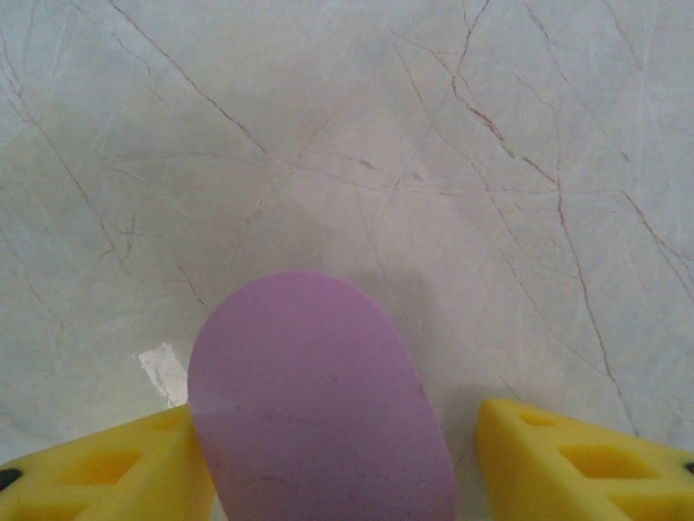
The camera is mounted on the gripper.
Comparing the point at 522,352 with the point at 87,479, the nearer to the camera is the point at 87,479.
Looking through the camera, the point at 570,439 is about 7 centimetres away.
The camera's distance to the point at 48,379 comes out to 10 centimetres.
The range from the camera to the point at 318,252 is 10 centimetres.
